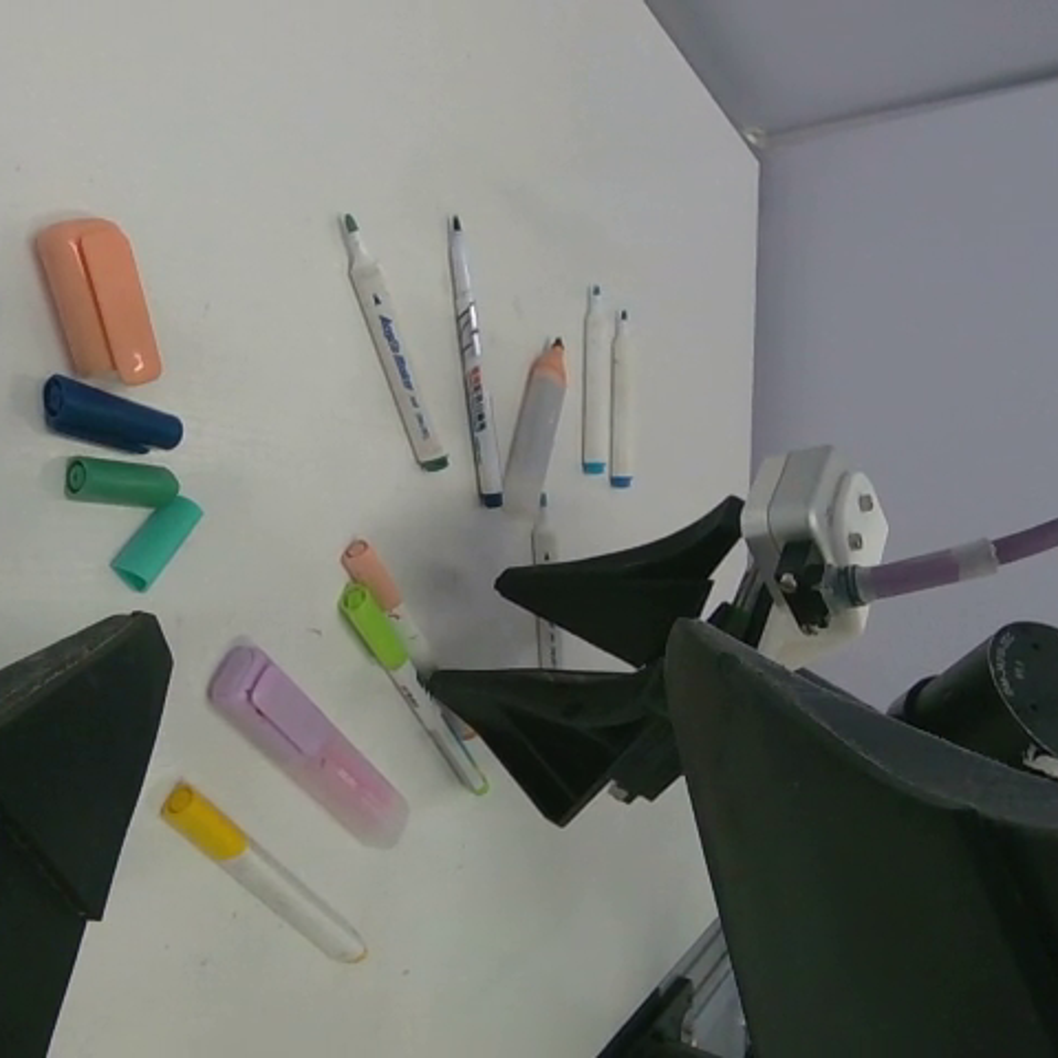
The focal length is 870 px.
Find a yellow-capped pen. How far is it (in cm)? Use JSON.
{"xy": [188, 810], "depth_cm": 26.9}
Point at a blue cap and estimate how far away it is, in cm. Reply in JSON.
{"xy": [84, 413], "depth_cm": 23.2}
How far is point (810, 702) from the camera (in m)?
0.101
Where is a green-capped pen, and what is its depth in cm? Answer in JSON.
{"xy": [373, 627], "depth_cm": 33.9}
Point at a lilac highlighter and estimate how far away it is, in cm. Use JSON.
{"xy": [250, 688], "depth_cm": 28.0}
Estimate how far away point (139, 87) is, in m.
0.254
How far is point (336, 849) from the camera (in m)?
0.338
